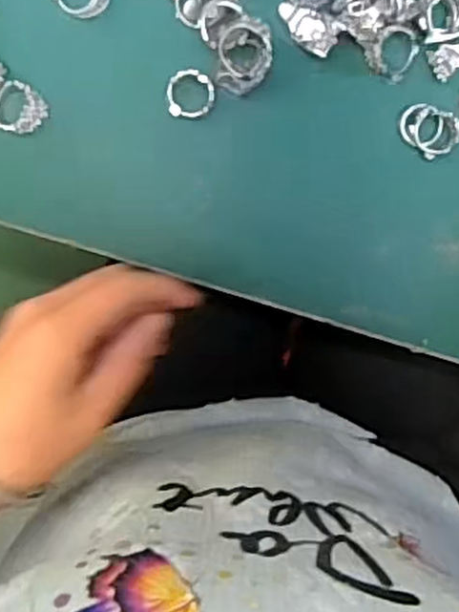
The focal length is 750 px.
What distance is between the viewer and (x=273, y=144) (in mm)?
352

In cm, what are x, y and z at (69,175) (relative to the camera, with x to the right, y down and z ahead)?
(-7.7, -6.3, 35.5)

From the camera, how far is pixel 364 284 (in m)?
0.359

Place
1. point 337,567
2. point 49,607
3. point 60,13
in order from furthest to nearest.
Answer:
point 60,13 → point 337,567 → point 49,607

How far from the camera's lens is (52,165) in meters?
0.353

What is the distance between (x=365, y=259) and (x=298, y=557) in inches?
6.09

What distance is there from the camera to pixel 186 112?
342mm

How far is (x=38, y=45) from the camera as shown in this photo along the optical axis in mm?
345

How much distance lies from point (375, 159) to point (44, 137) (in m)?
0.158

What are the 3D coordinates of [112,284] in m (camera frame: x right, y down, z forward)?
(-0.051, -0.010, 0.321)

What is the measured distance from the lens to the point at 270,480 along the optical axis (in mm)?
317

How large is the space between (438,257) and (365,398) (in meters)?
0.157

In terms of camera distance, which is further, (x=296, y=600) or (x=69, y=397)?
(x=69, y=397)

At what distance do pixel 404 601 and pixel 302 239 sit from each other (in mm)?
175

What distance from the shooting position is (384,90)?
0.346 m

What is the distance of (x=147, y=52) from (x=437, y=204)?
0.155 metres

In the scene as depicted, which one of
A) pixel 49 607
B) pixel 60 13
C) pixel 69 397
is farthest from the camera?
pixel 60 13

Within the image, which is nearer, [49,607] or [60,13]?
[49,607]

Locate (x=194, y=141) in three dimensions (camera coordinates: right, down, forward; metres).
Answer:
(-0.017, -0.079, 0.352)

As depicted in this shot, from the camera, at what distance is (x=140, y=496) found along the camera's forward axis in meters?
0.294

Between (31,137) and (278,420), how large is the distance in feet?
0.669

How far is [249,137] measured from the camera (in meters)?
0.352

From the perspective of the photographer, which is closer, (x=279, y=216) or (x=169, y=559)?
(x=169, y=559)
